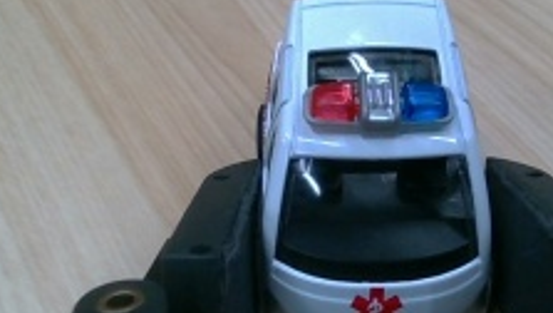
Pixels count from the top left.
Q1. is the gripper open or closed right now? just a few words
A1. open, with the fingers apart around the vehicle

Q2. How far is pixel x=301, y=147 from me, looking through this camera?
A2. 82 mm, roughly.

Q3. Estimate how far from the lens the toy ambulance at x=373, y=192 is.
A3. I'd estimate 83 mm.

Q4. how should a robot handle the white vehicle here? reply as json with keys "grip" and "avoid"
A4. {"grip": "hold it gently by both sides of the body", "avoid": "pressing on the roof lights or windows"}

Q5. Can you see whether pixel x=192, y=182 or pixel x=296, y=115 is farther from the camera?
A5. Farther: pixel x=192, y=182

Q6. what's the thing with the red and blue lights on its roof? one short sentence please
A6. it's a white toy ambulance.

